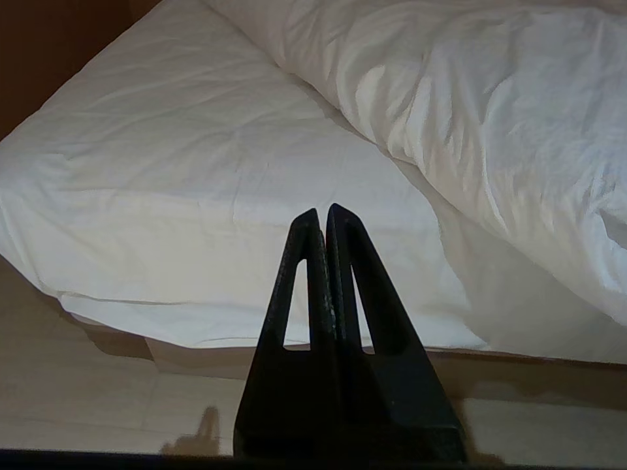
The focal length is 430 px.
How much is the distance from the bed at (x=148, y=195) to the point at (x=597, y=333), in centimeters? The distance is about 62.6 centimeters.
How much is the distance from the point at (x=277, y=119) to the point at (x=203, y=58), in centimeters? The distance is about 27.8 centimeters.
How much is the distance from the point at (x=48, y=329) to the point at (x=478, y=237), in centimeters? The distance is about 98.5 centimeters.
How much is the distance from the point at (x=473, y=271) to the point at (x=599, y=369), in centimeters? The distance is about 35.4 centimeters.
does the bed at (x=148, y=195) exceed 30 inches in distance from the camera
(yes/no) No.
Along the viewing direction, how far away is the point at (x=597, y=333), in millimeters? 589 millimeters.
